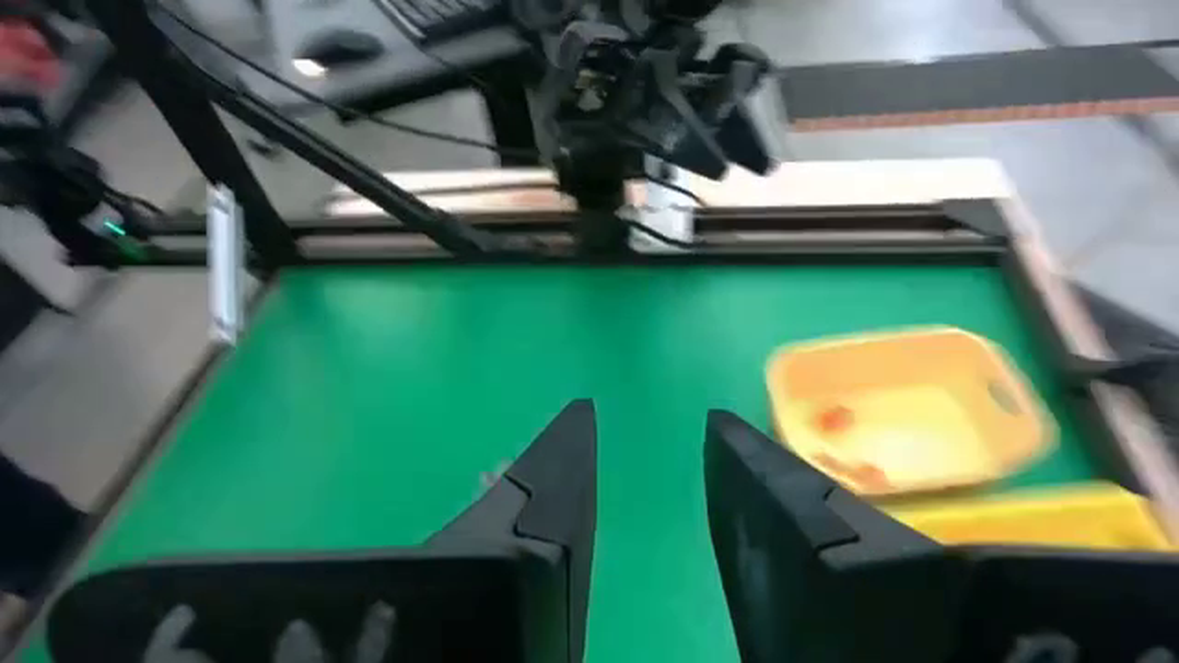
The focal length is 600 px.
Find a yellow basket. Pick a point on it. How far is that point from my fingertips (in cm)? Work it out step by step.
Where the fingertips would meet: pixel (650, 434), depth ~ 10.9 cm
Yellow basket: pixel (910, 413), depth ~ 44.6 cm
Forward = object depth - fingertip depth = 44.6 - 10.9 = 33.7 cm
Right of the fingertips ~ 22.8 cm
Down from the fingertips ~ 4.2 cm
Distance = sqrt(forward**2 + right**2 + down**2) = sqrt(33.7**2 + 22.8**2 + 4.2**2) = 40.9 cm
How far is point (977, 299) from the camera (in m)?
0.509
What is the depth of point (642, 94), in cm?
37.3
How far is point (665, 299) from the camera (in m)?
0.555
